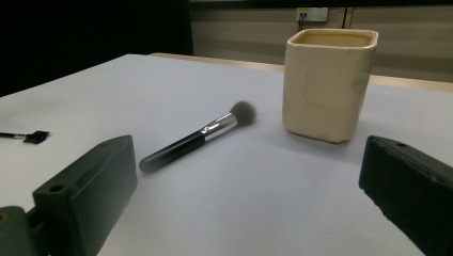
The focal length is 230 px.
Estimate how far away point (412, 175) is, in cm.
6.7
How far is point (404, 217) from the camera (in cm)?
7.1
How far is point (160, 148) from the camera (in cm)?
28.2
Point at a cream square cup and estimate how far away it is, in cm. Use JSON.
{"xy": [329, 82], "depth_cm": 22.4}
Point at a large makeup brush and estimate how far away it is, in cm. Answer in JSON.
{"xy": [198, 138], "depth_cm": 27.3}
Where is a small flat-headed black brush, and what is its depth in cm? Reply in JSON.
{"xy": [26, 137], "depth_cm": 32.6}
